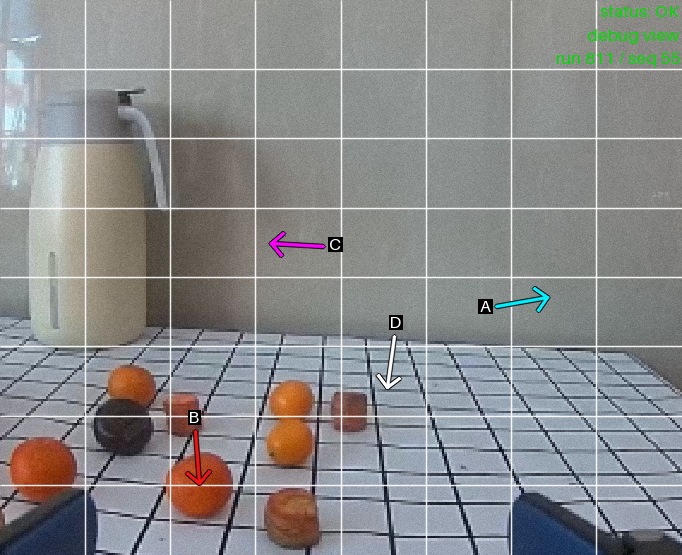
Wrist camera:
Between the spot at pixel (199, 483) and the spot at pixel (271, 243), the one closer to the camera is the spot at pixel (199, 483).
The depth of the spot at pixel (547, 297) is 75.6 cm.
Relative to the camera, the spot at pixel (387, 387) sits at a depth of 58.6 cm.
